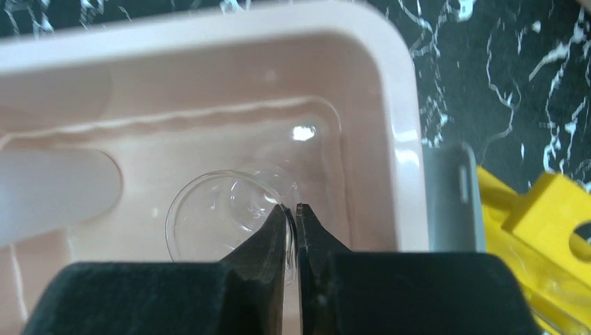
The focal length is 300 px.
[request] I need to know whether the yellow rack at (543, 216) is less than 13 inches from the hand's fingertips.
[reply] Yes.
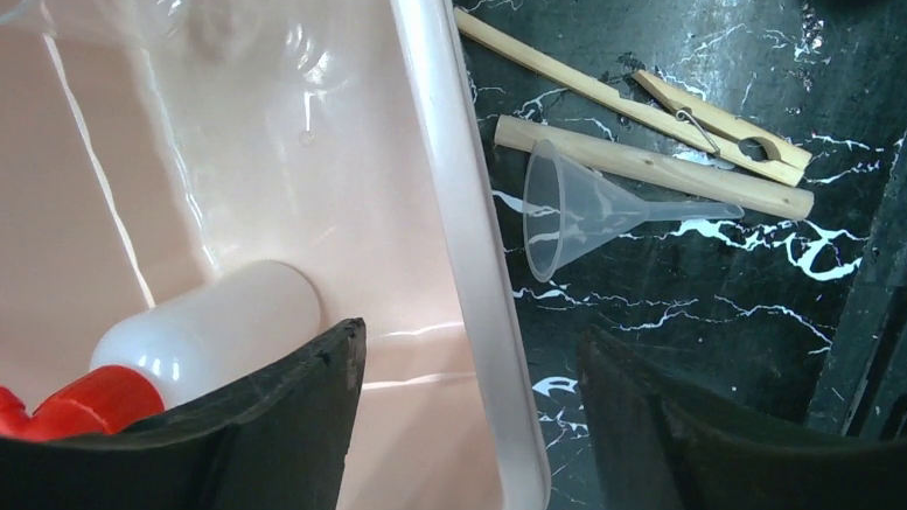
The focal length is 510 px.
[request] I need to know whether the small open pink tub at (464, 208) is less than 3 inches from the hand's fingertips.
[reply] Yes.
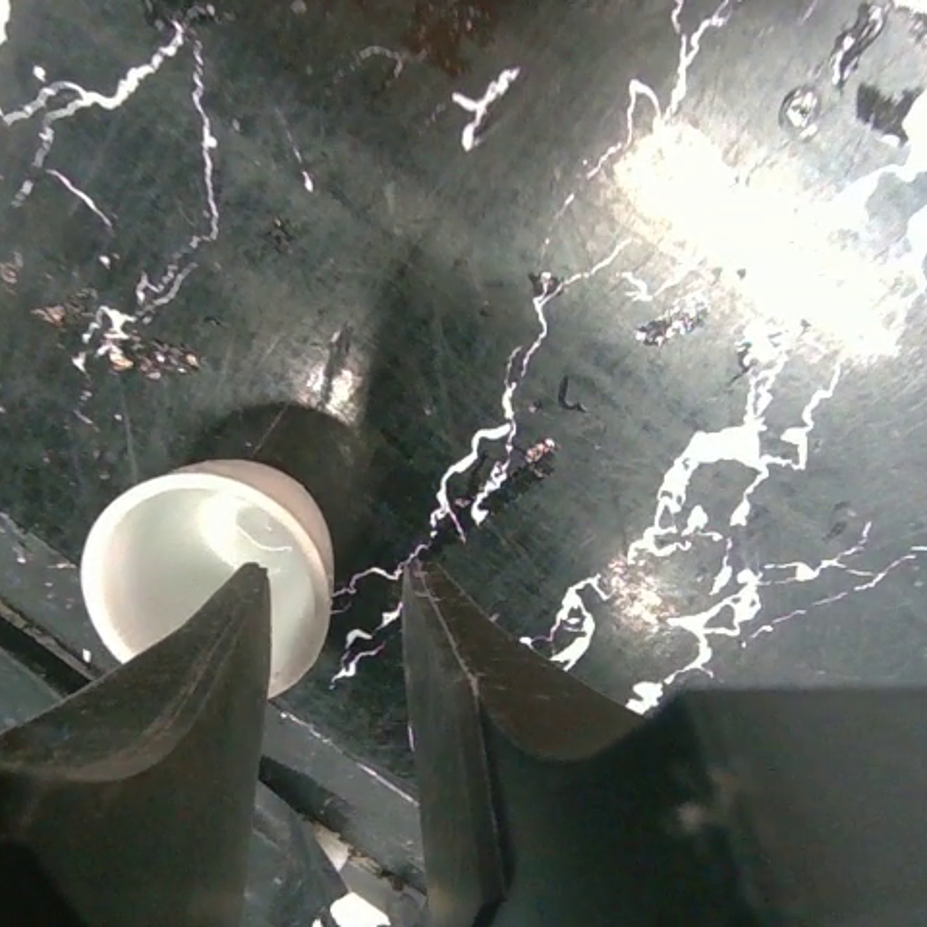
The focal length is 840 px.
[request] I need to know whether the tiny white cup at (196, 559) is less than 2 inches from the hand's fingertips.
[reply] Yes.
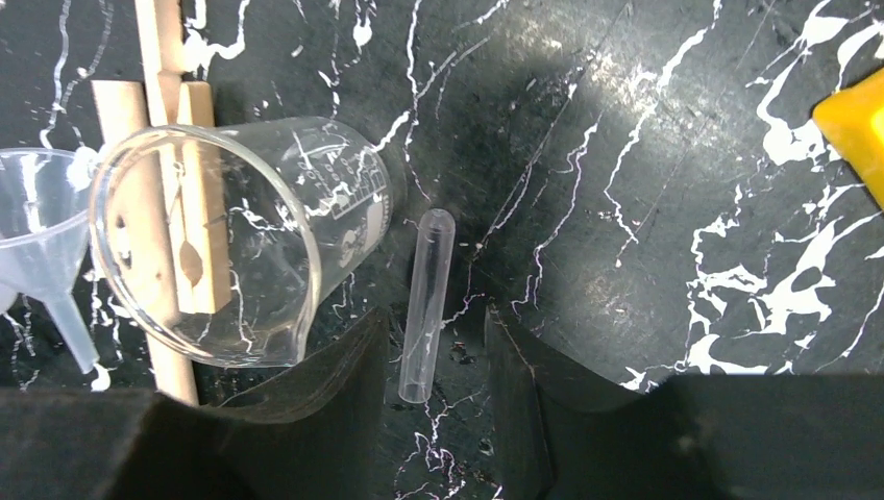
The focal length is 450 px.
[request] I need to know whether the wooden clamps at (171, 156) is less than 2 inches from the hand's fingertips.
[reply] No.
